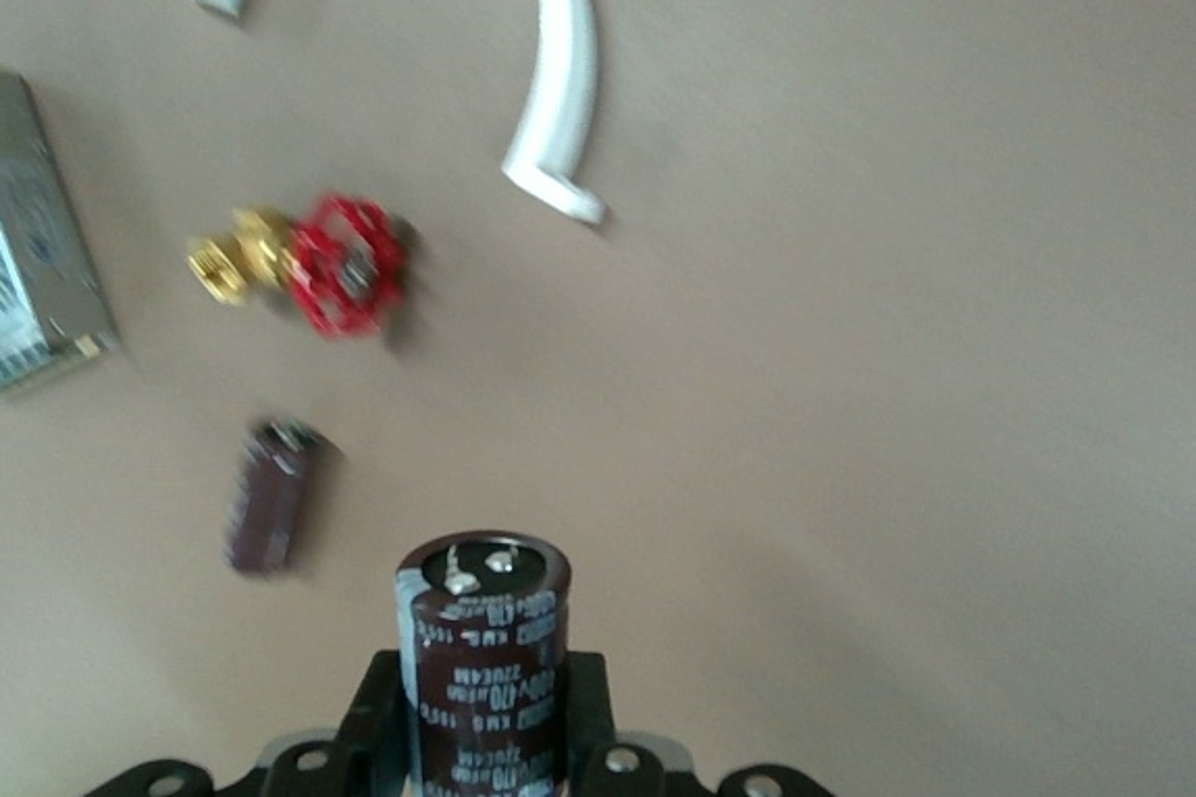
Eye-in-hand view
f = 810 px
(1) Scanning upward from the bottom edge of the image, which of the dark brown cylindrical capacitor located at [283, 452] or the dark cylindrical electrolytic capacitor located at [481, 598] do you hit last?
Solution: the dark brown cylindrical capacitor
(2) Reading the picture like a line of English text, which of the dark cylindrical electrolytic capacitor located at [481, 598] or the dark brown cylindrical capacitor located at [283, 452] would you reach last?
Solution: the dark cylindrical electrolytic capacitor
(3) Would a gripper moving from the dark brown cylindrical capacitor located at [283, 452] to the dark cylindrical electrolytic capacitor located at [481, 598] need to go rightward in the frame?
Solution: yes
